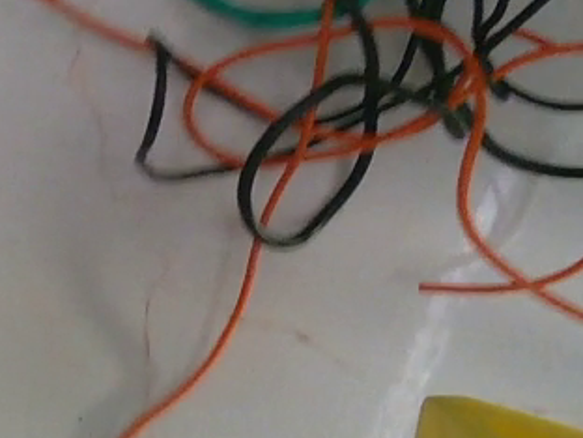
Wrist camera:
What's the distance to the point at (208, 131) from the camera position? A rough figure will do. approximately 16 centimetres
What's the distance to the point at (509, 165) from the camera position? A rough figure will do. approximately 17 centimetres
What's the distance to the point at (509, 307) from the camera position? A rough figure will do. approximately 18 centimetres
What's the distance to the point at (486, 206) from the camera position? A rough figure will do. approximately 17 centimetres
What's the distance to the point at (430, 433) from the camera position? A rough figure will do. approximately 9 centimetres
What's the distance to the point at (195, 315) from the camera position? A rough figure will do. approximately 16 centimetres
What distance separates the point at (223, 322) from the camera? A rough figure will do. approximately 16 centimetres
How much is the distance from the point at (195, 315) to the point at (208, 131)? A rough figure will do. approximately 4 centimetres
